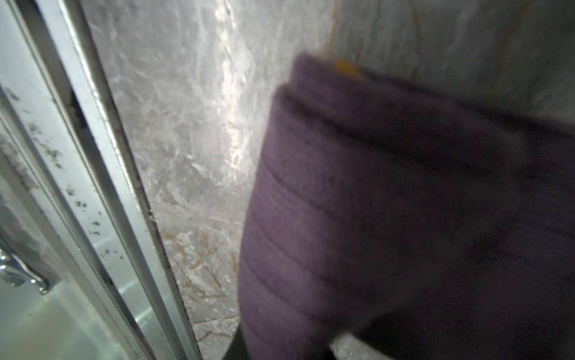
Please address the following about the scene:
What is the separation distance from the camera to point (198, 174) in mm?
81

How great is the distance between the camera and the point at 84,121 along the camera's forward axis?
76mm

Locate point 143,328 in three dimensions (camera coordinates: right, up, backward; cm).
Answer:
(-10.0, -10.7, -15.0)

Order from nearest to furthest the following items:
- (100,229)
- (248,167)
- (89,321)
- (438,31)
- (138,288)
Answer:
(438,31) < (248,167) < (100,229) < (138,288) < (89,321)

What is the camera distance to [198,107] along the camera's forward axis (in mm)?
68

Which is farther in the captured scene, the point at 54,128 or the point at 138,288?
the point at 138,288

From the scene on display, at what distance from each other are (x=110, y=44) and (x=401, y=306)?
0.14m

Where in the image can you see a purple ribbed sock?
(373, 203)

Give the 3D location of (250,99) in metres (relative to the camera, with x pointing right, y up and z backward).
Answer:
(-0.009, 0.023, -0.065)

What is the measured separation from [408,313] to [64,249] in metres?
0.18

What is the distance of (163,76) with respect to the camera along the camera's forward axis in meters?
0.07

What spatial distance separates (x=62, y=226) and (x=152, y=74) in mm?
98

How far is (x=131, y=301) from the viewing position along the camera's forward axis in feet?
0.44

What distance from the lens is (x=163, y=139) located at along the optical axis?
0.07 meters

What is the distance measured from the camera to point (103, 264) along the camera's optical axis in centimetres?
11.7

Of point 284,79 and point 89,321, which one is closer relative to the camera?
point 284,79

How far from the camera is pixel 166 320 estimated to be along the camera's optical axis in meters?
0.07

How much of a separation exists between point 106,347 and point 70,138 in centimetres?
18.1
